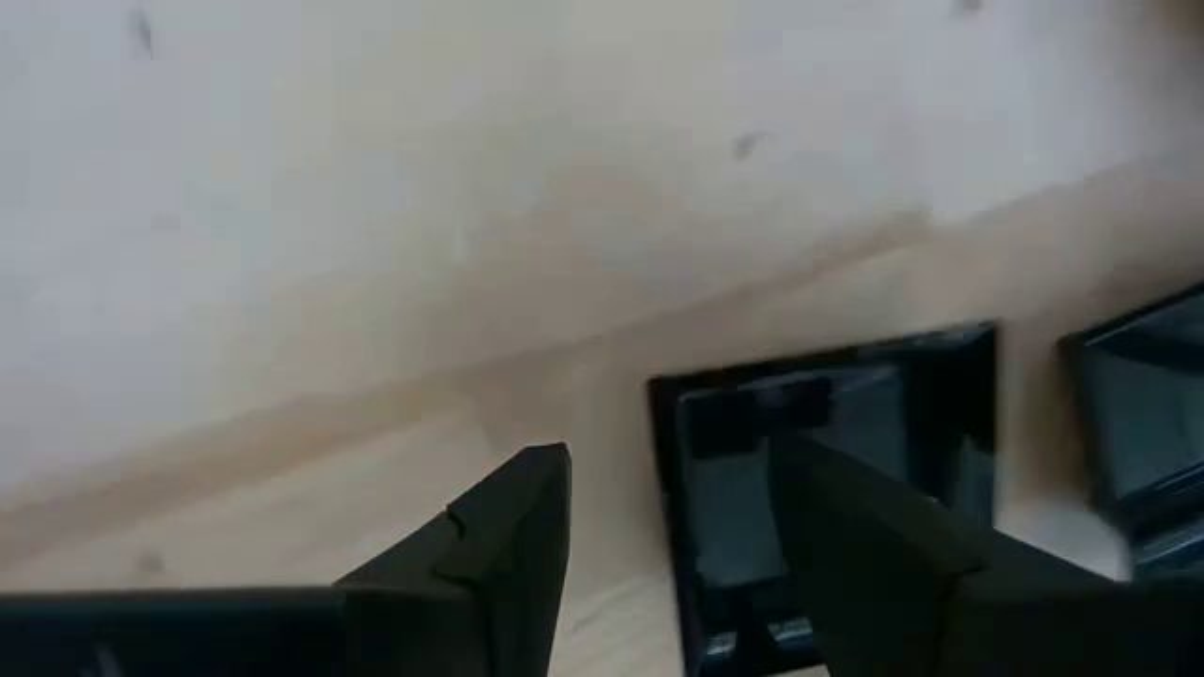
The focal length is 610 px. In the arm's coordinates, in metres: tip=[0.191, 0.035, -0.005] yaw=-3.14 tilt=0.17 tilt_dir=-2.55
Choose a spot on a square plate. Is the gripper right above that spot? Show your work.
Square plate: pixel (730, 508)
Where the gripper would land: (656, 437)
Gap right in the image ≈ 0.015 m
Gap up in the image ≈ -0.015 m
Image right, in the arm's axes = (cos(yaw), sin(yaw)) = (cos(-3.14), sin(-3.14)) = (-1.000, -0.002)
Image up, in the arm's axes = (-sin(yaw), cos(yaw)) = (0.002, -1.000)
Move = gap right · image right + gap up · image up = 0.015 · (-1.000, -0.002) + (-0.015) · (0.002, -1.000) = (-0.015, 0.015) m
Goal = tip + move = (0.191, 0.035) + (-0.015, 0.015) = (0.176, 0.050) m
Length of the move = √((-0.015)² + 0.015²) = 0.021 m
Lined up (within 0.02 m)? 0.021 ≥ 0.02, so no
